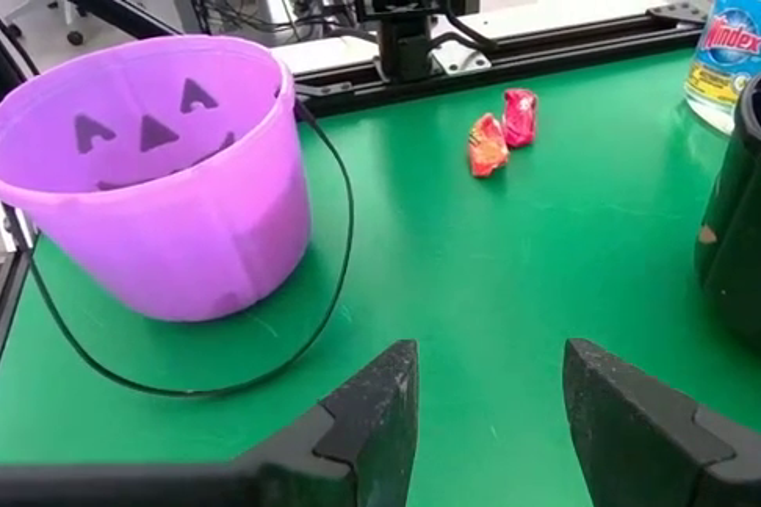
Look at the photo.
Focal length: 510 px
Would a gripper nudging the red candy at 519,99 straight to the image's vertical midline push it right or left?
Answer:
Left.
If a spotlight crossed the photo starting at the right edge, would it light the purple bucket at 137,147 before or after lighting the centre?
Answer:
After.
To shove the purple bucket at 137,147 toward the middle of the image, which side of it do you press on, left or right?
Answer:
Left.
